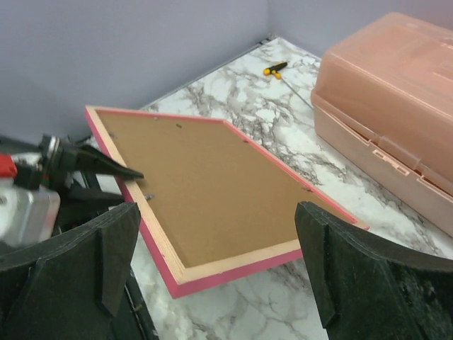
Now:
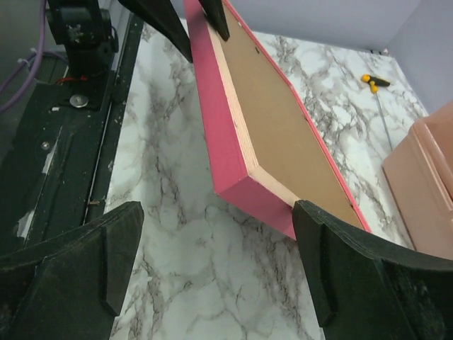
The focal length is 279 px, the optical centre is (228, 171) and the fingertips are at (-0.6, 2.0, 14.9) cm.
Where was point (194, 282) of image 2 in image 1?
[236, 315]
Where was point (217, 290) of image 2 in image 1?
[254, 309]
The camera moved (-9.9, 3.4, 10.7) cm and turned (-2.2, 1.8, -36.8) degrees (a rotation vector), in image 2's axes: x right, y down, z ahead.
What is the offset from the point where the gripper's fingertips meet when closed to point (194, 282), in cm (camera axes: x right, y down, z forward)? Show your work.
Same point in image 1: (236, 315)
Lens distortion: small
Without the rotation = (236, 315) rotated by (2.2, -1.8, 36.8) degrees = (144, 277)
Shift in x = 144 − 194 = -50 px
Pixels from centre = 144 − 228 = -84 px
Depth = (focal length × move right − pixels from centre × move ahead) / shift = (279 × (-9.9) − (-84) × 10.7) / (-50) = (-2762.1 − (-898.8)) / (-50) = -1863.3 / (-50) = 37.3 cm
Right of the camera ≈ -4.6 cm
Down from the camera ≈ 15.0 cm
Offset = (right, down, depth) − fingertips = (-4.6, 15.0, 37.3) − (-0.6, 2.0, 14.9) = (-4.0, 13.0, 22.4) cm
Between the fingers? no
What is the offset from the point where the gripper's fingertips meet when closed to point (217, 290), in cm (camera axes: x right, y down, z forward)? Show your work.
Same point in image 1: (254, 309)
Lens distortion: small
Without the rotation = (254, 309) rotated by (2.2, -1.8, 36.8) degrees = (162, 283)
Shift in x = 162 − 217 = -55 px
Pixels from centre = 162 − 228 = -66 px
Depth = (focal length × move right − pixels from centre × move ahead) / shift = (279 × (-9.9) − (-66) × 10.7) / (-55) = (-2762.1 − (-706.2)) / (-55) = -2055.9 / (-55) = 37.4 cm
Right of the camera = (x − centre x) × depth / focal length = (217 − 228) × 37.4 / 279 = -1.5 cm
Down from the camera = (y − centre y) × depth / focal length = (290 − 171) × 37.4 / 279 = 16.0 cm
Offset = (right, down, depth) − fingertips = (-1.5, 16.0, 37.4) − (-0.6, 2.0, 14.9) = (-0.9, 14.0, 22.5) cm
Between the fingers? no
